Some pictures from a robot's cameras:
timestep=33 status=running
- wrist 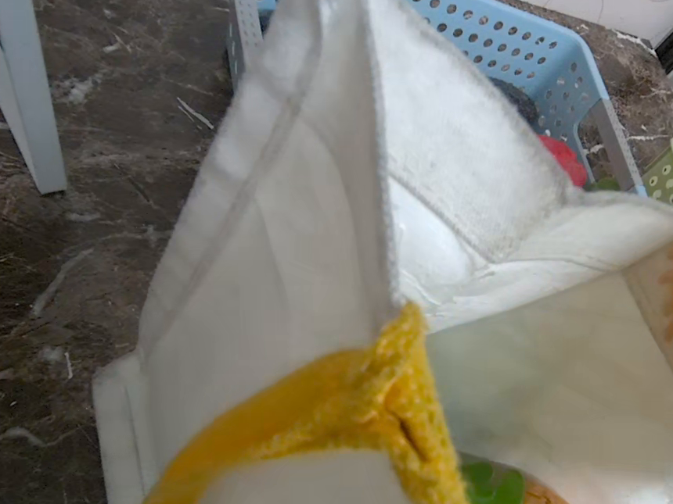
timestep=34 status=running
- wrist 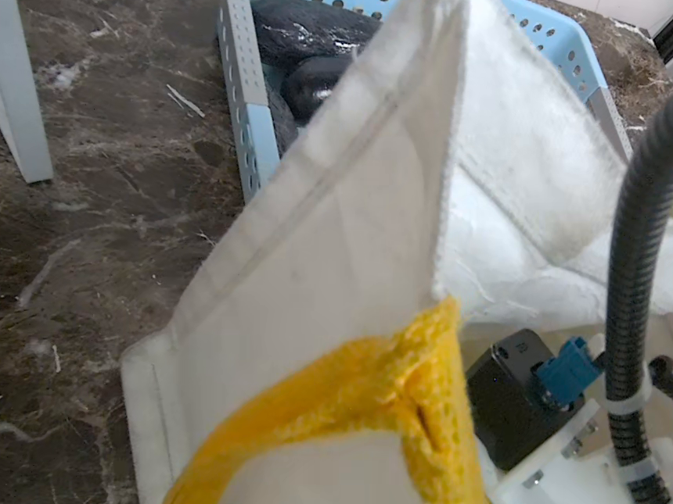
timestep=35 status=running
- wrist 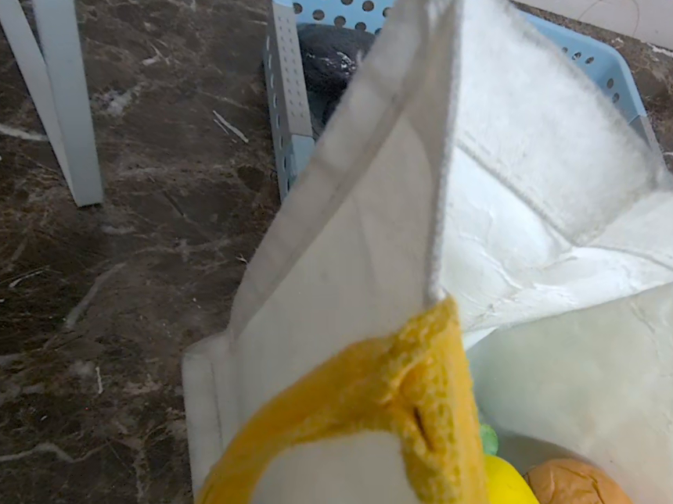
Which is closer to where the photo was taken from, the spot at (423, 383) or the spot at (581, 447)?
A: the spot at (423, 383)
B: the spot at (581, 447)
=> A
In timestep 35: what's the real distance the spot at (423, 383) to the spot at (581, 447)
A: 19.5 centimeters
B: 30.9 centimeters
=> A
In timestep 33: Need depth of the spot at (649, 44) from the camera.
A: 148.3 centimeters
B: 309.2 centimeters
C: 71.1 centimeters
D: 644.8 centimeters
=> C
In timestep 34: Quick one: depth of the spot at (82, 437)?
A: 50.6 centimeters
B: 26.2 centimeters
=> B
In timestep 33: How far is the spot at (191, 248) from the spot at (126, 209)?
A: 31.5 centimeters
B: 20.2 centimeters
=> B
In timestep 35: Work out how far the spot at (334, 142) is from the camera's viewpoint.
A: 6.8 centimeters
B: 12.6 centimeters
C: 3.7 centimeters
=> B
